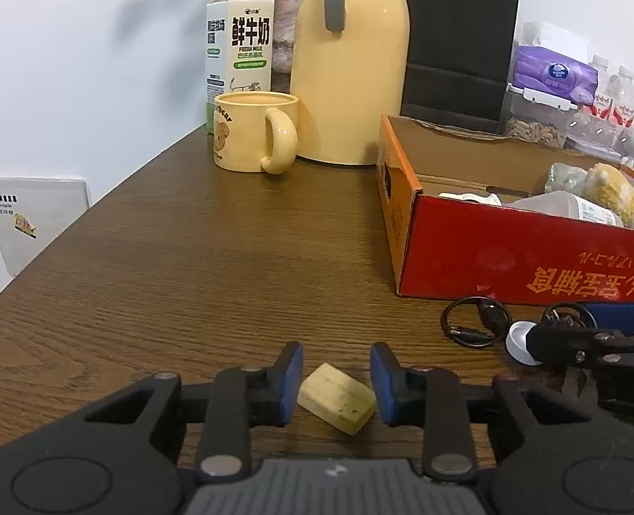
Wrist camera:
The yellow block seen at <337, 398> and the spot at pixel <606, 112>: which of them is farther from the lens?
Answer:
the spot at pixel <606, 112>
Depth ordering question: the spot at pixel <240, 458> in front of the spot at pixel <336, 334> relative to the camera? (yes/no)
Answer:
yes
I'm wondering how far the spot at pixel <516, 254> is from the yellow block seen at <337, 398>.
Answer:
5.4 in
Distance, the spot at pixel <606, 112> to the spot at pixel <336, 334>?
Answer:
26.8 in
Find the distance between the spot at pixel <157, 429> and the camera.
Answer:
2.8 in
